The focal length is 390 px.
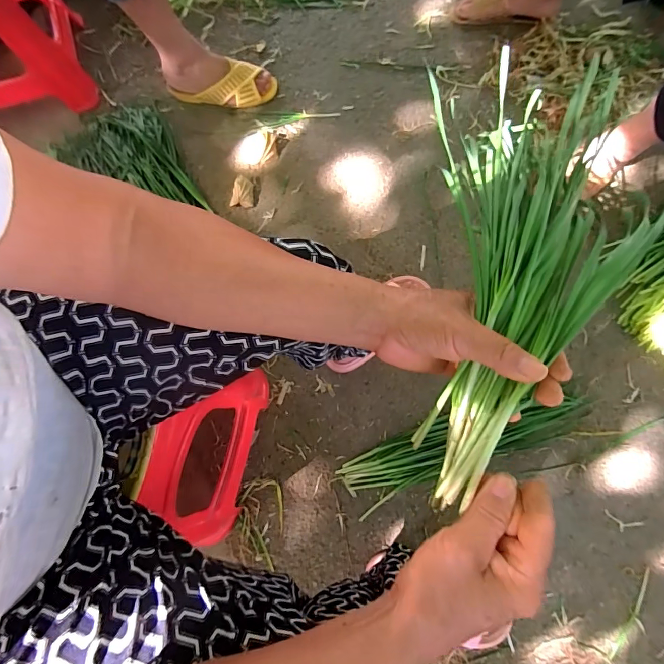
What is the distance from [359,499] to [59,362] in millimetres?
517

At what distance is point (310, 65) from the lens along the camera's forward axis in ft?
2.900

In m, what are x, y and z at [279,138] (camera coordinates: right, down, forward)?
(-0.107, -0.414, 0.848)

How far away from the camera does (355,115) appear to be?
2.775 ft

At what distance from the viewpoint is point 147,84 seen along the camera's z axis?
3.012 feet

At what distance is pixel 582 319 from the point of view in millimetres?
242

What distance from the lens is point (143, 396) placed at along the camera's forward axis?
0.370m

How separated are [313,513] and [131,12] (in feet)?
3.071

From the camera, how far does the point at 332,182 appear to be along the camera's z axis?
817 millimetres

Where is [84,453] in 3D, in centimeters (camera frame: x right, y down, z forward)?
(-20.9, 10.4, 35.1)

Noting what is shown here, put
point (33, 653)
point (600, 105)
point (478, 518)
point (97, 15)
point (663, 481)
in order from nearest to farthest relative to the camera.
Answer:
point (478, 518)
point (33, 653)
point (663, 481)
point (600, 105)
point (97, 15)

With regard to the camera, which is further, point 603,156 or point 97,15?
point 97,15

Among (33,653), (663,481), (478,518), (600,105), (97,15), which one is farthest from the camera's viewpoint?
(97,15)

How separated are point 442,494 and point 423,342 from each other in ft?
0.359

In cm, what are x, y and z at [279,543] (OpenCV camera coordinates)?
(-8.8, 36.9, 68.9)

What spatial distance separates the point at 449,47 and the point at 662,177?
544 mm

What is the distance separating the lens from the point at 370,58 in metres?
0.872

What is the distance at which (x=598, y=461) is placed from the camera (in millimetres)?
659

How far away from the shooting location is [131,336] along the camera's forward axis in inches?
13.27

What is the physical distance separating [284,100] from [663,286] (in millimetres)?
844

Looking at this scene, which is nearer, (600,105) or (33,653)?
(33,653)

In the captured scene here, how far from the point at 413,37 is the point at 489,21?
0.170m

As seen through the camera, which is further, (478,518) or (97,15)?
(97,15)
